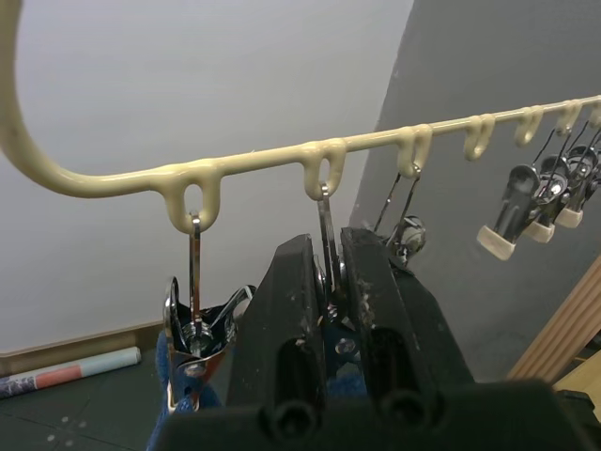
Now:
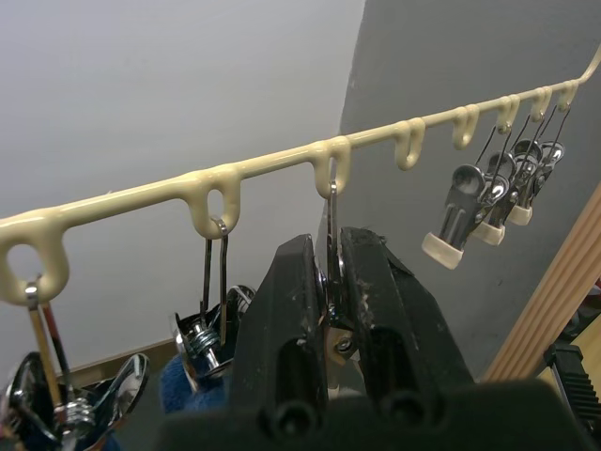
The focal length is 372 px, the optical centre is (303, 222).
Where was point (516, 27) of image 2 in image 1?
[576, 22]
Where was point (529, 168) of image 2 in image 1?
[583, 170]
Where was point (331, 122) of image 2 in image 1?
[372, 112]
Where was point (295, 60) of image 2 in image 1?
[340, 48]
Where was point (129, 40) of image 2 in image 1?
[183, 25]
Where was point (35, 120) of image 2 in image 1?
[94, 99]
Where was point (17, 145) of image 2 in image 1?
[78, 121]
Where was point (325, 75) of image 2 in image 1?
[369, 64]
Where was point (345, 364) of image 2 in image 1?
on the gripper
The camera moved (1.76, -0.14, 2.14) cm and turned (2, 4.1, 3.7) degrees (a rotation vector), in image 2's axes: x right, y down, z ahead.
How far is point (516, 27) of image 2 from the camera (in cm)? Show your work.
Match in image 1: (576, 22)
Lens distortion: small
Corrected for the turn = (576, 22) rotated by (-2, -4.1, -3.7) degrees = (521, 32)
Parallax in x = 521 - 516 = 5 px, too small to triangulate
Depth by eye: about 60.4 cm
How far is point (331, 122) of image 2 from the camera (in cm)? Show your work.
Match in image 1: (372, 112)
Lens distortion: small
Corrected for the turn = (372, 112) rotated by (-2, -4.1, -3.7) degrees = (338, 124)
Parallax in x = 338 - 331 = 7 px, too small to triangulate
Depth by eye: about 96.5 cm
